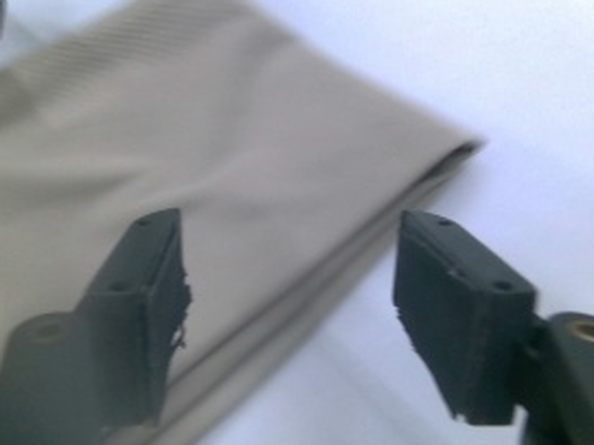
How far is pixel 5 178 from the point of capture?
182mm

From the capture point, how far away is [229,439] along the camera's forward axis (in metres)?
0.134

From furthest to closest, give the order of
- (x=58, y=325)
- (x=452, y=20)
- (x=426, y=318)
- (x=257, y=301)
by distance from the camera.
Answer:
1. (x=452, y=20)
2. (x=257, y=301)
3. (x=426, y=318)
4. (x=58, y=325)

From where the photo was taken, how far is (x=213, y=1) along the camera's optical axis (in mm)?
236

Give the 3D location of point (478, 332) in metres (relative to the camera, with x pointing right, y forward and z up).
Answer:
(0.026, 0.072, -0.016)

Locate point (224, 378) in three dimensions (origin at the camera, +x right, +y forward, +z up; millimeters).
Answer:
(-22, 142, -47)

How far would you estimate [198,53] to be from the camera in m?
0.219

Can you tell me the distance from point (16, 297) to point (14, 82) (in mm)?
112

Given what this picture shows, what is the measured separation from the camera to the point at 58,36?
23.9cm

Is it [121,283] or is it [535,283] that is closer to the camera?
[121,283]

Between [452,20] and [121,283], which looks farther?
[452,20]

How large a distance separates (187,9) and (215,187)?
11.1 cm

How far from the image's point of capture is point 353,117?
0.641 ft

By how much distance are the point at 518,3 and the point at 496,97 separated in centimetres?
6.3

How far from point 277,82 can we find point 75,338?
0.167m

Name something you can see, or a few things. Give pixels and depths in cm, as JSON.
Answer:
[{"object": "cloth", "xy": [115, 172], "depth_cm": 18.4}]

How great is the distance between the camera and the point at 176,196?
6.93 inches

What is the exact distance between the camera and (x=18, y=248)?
6.59 inches
